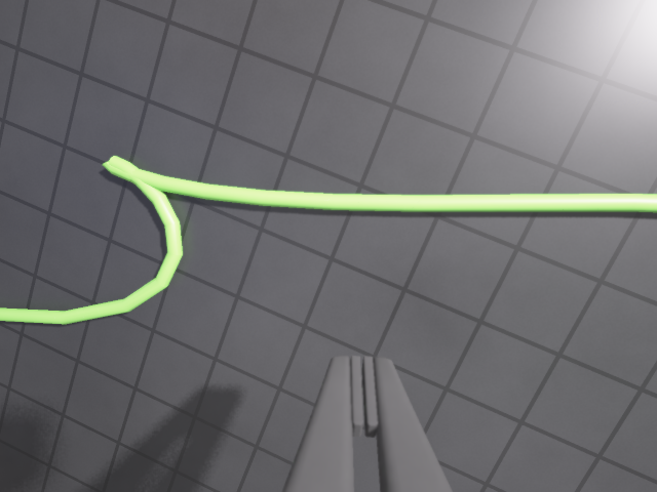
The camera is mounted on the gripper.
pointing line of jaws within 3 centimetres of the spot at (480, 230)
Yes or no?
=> no
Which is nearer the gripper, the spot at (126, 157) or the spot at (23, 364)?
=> the spot at (126, 157)
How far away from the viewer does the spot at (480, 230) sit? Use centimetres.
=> 16 centimetres
